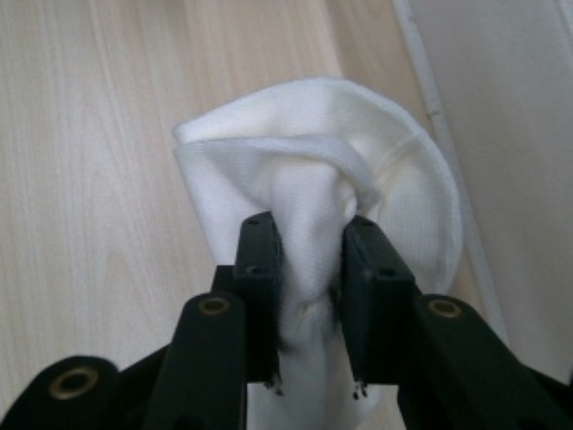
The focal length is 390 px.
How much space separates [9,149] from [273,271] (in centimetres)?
20.2

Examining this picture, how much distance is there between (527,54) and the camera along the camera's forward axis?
140mm

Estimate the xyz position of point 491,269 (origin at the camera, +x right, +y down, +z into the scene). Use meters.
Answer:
(0.100, 0.027, 0.194)

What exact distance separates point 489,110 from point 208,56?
14.4cm

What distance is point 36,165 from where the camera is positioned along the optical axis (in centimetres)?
20.2

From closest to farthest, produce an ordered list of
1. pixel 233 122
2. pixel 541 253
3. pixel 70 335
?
1. pixel 233 122
2. pixel 541 253
3. pixel 70 335

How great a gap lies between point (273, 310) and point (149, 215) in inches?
5.75

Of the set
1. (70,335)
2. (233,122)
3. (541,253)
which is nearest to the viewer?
(233,122)

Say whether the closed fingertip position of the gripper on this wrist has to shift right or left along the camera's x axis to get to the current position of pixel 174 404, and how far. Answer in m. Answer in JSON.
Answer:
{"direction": "left", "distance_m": 0.017}

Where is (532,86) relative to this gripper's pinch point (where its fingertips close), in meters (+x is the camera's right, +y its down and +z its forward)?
(0.083, -0.052, 0.028)

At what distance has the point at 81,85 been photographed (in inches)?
8.23

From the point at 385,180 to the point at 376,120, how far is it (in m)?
0.02

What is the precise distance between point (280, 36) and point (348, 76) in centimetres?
4.4

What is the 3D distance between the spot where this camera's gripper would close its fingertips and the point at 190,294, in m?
0.10

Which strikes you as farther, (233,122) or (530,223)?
(530,223)

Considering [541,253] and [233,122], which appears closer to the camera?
[233,122]

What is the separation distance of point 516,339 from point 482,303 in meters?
0.02

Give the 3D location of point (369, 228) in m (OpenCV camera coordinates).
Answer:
(0.019, 0.003, 0.091)

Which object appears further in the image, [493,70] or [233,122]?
[493,70]

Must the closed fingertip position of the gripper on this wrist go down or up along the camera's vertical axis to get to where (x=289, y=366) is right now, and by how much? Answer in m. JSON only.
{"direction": "down", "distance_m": 0.028}

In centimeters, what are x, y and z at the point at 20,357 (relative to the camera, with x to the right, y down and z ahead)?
(-13.4, 7.2, 18.8)

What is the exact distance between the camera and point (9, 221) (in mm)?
197

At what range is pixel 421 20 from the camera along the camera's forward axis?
0.675 feet

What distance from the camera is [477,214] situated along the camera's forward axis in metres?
0.20

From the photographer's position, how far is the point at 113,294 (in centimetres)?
19.4

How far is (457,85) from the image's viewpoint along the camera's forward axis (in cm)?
18.8

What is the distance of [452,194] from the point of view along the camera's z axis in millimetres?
99
